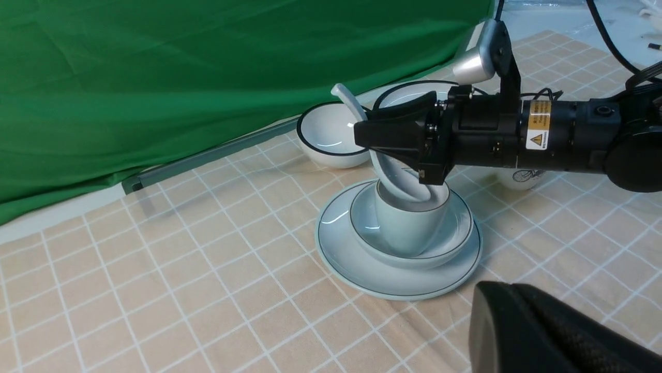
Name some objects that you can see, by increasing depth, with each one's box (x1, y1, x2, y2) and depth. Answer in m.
white cup: [375, 181, 450, 258]; 0.445 m
white plate: [350, 183, 474, 269]; 0.482 m
white plate: [315, 181, 483, 301]; 0.503 m
green cloth: [0, 0, 493, 224]; 0.558 m
white cup: [496, 168, 546, 191]; 0.563 m
white bowl: [296, 102, 370, 168]; 0.634 m
white plate: [374, 81, 457, 109]; 0.737 m

